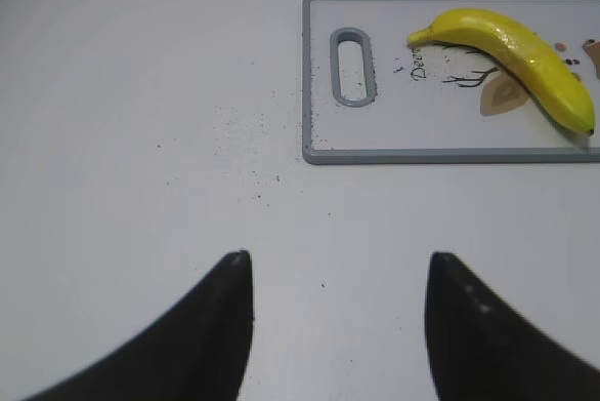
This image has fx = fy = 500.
Gripper needs to face the banana seen at (497, 35). What's the shift across and up/down in cm? Reply in plain English.
Answer: Relative to where the gripper currently aims, the banana seen at (497, 35) lies 15 centimetres to the right and 1 centimetre up.
Lateral offset direction of the board seen at (437, 104) relative to the TCP: left or right? Reply in plain English.
Answer: Compared with the jaws, the board seen at (437, 104) is off to the right.
From the camera, how far is the banana seen at (497, 35) in cm? Reply in plain English.
Answer: The distance from the camera to the banana seen at (497, 35) is 47 centimetres.
Tool tip moves 84 centimetres along its heading. Still short of the board seen at (437, 104) afterwards?
Answer: No.
